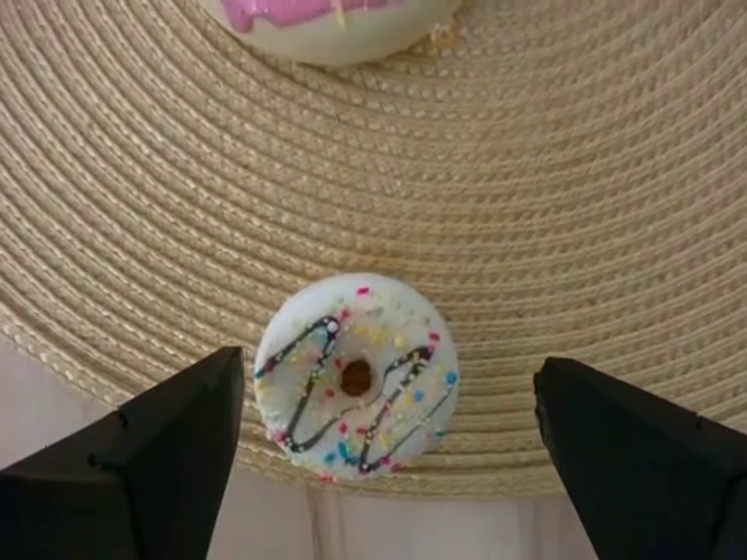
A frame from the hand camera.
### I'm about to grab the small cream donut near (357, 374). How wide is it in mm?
~47 mm

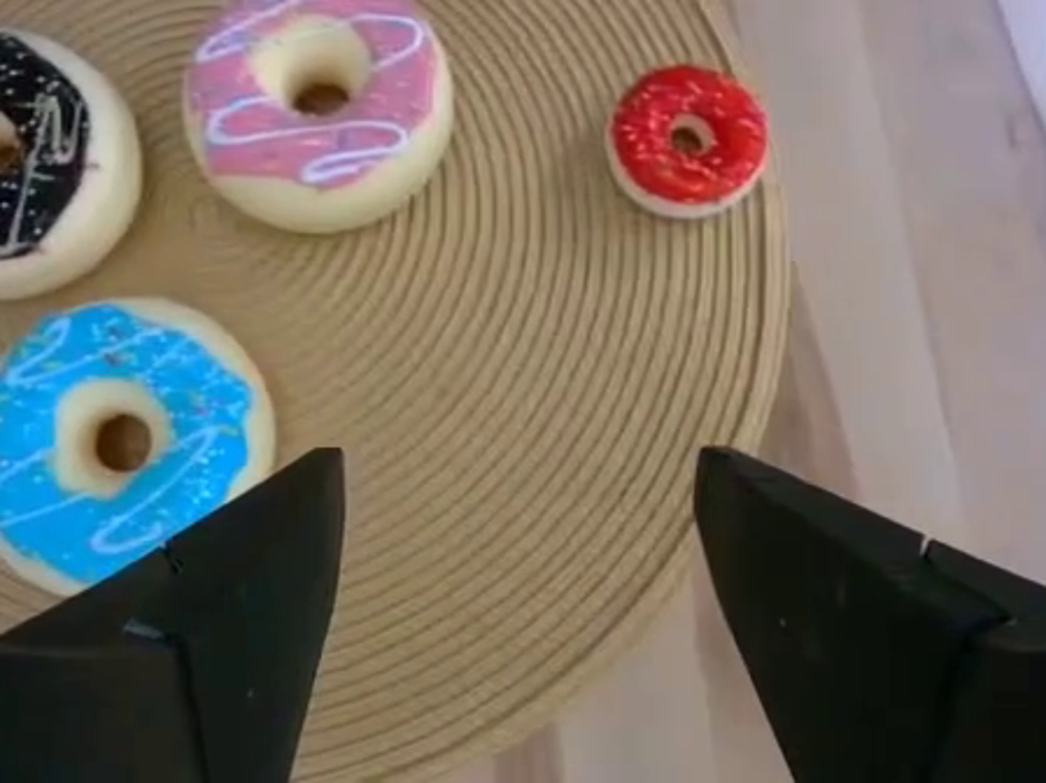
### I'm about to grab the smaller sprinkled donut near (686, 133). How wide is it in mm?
~47 mm

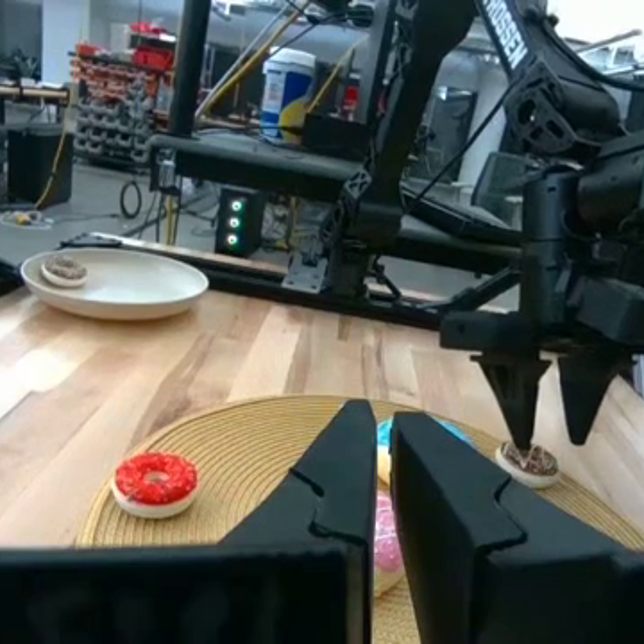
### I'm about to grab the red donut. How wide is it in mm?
~45 mm

